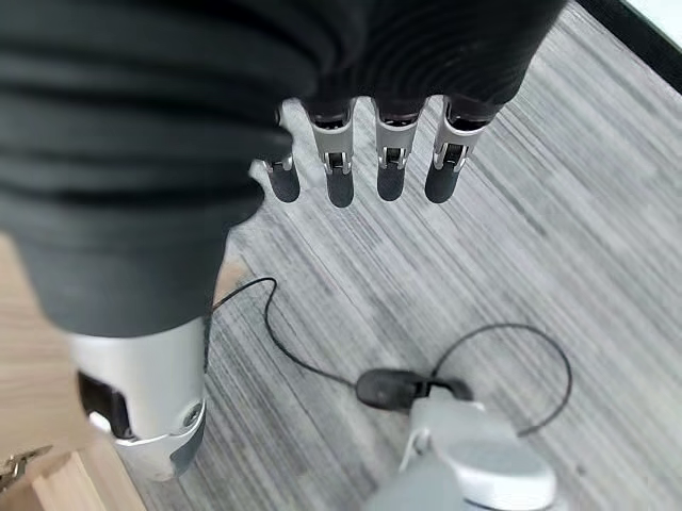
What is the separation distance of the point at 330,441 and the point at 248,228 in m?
0.443

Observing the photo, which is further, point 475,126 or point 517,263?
point 517,263

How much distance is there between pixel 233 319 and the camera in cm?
67.5

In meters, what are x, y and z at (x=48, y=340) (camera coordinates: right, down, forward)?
(-0.285, 0.071, 0.345)

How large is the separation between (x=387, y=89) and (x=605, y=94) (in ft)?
2.670

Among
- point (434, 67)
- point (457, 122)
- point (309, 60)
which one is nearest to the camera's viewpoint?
point (309, 60)

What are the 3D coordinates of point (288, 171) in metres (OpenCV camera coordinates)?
(-0.018, -0.049, 0.166)

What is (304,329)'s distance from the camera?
0.646 m

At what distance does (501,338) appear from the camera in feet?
1.861

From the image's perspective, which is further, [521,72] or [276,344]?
[276,344]

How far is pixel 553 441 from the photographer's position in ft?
1.721

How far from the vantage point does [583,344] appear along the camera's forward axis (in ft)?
1.786

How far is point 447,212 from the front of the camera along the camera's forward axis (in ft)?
2.102

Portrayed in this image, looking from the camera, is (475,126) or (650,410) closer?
(475,126)

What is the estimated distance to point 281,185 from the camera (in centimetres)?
18.0

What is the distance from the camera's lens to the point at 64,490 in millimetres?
528

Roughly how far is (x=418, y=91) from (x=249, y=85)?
4.8 cm

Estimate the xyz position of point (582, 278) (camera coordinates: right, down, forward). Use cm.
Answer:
(43.2, 1.3, 56.7)

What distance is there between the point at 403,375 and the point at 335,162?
1.605ft

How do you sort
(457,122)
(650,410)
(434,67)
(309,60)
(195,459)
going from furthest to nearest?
(195,459), (650,410), (457,122), (434,67), (309,60)

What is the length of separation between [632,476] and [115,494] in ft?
2.774

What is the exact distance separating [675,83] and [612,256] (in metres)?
0.380

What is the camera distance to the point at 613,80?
63.3cm
